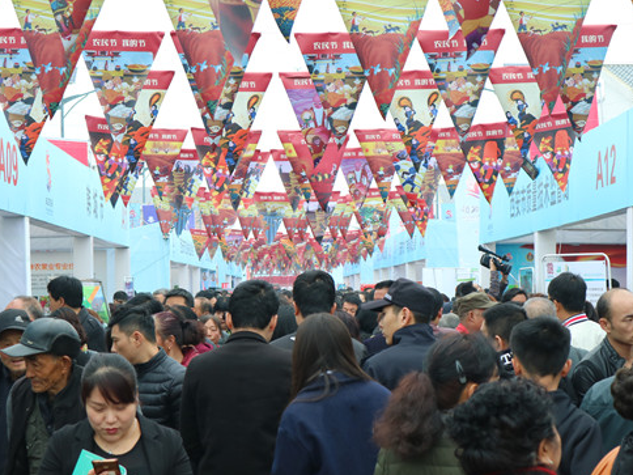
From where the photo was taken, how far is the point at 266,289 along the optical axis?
4.46 metres

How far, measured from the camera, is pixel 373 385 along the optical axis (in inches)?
134

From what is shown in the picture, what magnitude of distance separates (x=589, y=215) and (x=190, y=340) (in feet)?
36.3

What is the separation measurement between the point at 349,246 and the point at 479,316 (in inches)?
1301

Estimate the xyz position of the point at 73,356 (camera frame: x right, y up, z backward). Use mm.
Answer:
(-1154, -566, -3941)

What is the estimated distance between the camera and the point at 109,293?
22018 mm

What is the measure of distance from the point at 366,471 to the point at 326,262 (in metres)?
47.0

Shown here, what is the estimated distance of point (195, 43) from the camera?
9.09 m

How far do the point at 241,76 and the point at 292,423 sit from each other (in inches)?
289

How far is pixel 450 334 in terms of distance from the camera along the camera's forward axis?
3142 mm

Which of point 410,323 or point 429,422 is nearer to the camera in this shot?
point 429,422

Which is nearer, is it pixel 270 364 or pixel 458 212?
pixel 270 364

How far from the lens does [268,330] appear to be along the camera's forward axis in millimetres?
4392

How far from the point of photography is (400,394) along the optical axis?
273 cm

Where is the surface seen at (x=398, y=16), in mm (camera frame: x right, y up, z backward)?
(873, 2359, -8869)

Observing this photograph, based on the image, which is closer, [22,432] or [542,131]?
[22,432]

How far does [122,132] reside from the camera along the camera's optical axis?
35.4ft

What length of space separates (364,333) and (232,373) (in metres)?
5.02

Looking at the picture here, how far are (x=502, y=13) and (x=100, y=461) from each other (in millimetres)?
9371

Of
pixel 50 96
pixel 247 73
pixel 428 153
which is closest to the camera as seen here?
pixel 50 96

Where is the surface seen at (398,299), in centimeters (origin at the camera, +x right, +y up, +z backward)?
(47, -35, -476)

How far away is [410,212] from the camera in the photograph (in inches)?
883

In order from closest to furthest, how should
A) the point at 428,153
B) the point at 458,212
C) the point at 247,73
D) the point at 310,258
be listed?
the point at 247,73
the point at 428,153
the point at 458,212
the point at 310,258
